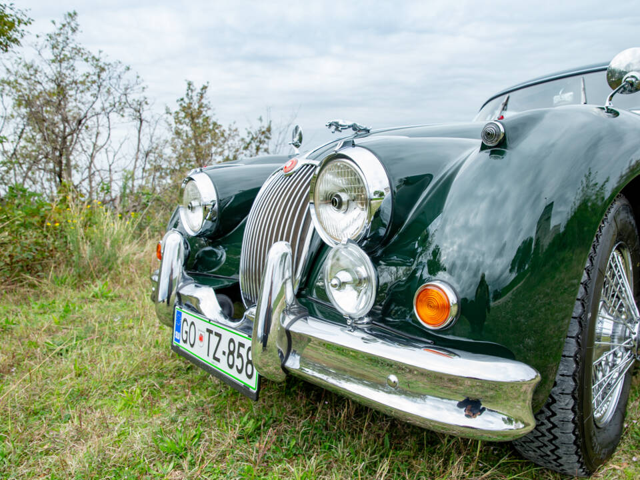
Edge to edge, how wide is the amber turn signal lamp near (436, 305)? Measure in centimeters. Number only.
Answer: 9.2
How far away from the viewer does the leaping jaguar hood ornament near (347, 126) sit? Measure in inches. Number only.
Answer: 75.0
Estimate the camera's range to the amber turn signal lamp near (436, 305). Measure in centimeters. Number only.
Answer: 126.1
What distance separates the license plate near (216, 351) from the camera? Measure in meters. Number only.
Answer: 1.609
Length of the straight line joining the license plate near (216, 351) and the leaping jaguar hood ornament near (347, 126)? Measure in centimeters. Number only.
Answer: 74.9
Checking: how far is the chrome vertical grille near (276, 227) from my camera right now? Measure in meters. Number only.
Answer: 1.675
